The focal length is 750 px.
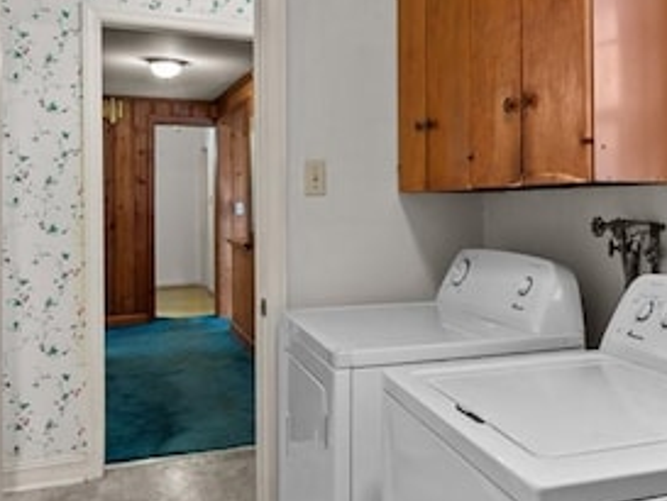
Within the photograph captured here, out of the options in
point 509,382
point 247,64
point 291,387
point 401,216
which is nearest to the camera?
point 509,382

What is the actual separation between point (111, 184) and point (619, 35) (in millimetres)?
6655

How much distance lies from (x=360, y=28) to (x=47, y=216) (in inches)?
73.7

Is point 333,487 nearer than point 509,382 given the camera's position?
No

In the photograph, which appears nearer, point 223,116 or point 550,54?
point 550,54

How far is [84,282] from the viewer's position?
3.67 metres

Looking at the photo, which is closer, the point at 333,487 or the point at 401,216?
the point at 333,487

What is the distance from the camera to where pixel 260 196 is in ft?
8.18

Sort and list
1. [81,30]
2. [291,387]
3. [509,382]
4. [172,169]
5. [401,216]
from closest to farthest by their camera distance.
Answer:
1. [509,382]
2. [291,387]
3. [401,216]
4. [81,30]
5. [172,169]

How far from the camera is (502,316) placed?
2.03m

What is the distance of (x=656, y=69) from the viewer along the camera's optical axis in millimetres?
1560

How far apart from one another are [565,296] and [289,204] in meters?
0.97

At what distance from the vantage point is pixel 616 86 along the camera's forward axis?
4.99 ft

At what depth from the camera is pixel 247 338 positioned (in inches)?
256

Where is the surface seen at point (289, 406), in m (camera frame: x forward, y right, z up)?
(2.22, -0.11, -0.43)

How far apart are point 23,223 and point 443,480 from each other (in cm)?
292

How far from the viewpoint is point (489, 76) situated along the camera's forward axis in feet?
6.28

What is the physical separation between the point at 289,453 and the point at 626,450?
134cm

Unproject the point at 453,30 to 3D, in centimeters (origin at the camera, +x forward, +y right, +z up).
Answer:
(211, 35, 64)

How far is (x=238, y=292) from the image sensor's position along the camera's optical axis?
7033 mm

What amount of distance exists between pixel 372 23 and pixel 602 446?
6.01 ft

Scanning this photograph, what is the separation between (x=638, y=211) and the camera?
6.12ft

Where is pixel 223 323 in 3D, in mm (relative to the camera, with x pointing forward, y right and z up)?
(7724, -1010, -692)
